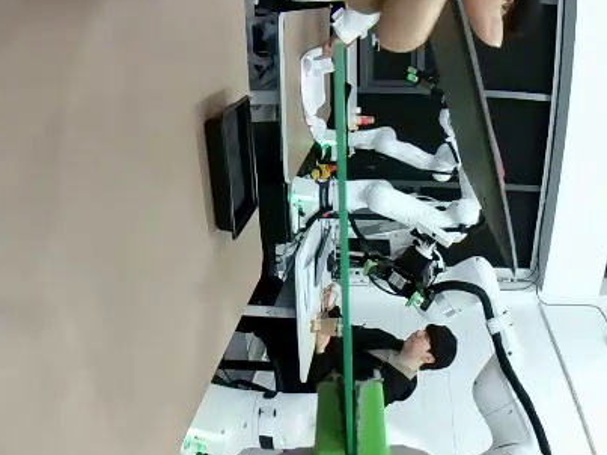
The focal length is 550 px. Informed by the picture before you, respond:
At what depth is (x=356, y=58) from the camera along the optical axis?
4.405m

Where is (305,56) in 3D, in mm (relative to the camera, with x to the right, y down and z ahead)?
(-2, -669, 2069)

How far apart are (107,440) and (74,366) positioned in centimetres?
9.5

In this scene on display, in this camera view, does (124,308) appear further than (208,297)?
No

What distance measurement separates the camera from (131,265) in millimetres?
529

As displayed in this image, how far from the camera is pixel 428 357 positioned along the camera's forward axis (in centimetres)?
278.6

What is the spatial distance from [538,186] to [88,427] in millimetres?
4886

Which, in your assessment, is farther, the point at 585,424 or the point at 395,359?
the point at 585,424

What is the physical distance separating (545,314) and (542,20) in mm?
2604

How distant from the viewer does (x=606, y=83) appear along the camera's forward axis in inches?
151.82

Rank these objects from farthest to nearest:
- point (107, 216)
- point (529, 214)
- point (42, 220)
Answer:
point (529, 214)
point (107, 216)
point (42, 220)

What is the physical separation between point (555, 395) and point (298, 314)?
8.360 ft

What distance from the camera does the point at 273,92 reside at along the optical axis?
1.791 meters

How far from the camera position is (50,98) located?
1.246ft

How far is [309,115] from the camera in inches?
86.32

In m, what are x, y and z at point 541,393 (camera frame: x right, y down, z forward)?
(1.756, 1.227, 3.649)

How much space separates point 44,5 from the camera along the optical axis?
357mm

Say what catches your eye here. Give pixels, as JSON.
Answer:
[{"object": "PCB", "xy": [344, 274]}]
